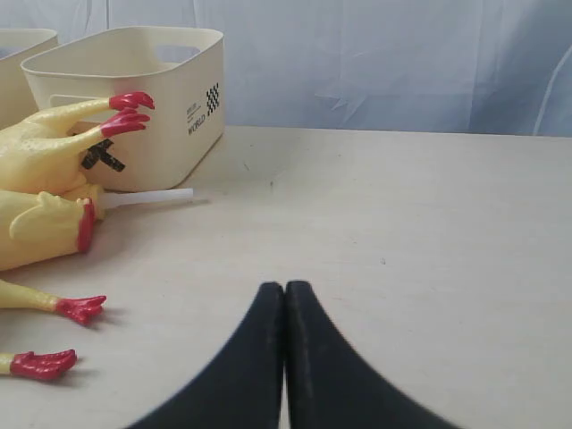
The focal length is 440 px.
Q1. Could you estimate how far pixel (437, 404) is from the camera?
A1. 29.0 centimeters

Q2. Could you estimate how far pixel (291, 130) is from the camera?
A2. 67.4 centimeters

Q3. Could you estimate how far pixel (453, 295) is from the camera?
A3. 37.4 centimeters

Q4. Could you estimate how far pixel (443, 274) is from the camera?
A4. 39.5 centimeters

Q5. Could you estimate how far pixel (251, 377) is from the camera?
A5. 7.3 centimeters

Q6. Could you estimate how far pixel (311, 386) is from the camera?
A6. 7.0 centimeters

